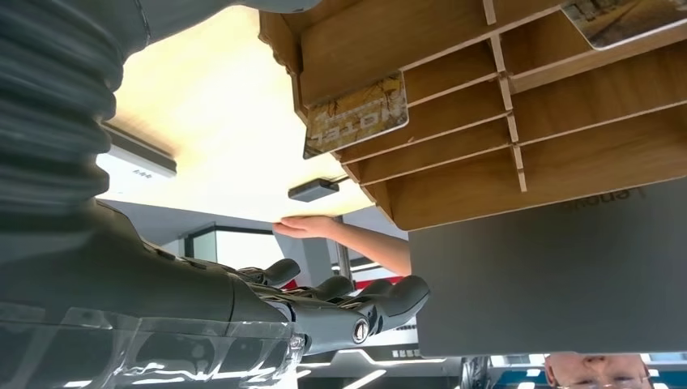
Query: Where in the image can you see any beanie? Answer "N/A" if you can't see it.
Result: N/A
